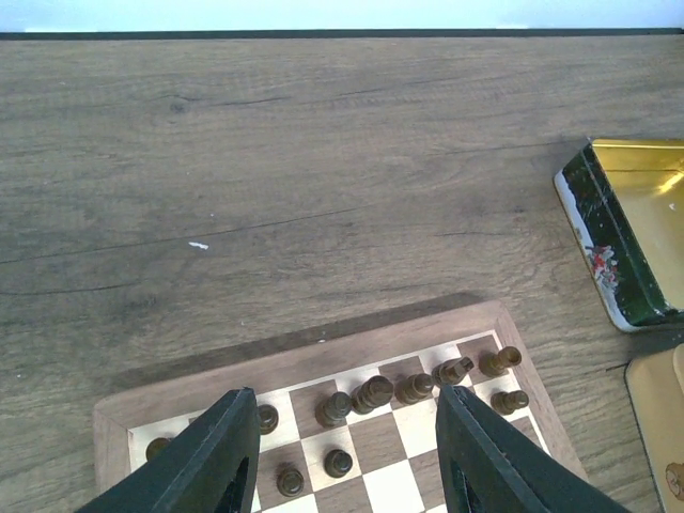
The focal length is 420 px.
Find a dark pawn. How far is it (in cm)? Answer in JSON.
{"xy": [338, 464], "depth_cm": 23.8}
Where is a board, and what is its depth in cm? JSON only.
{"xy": [390, 442], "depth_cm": 26.3}
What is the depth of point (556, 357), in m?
0.337
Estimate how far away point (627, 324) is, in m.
0.347
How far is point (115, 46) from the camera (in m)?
0.402
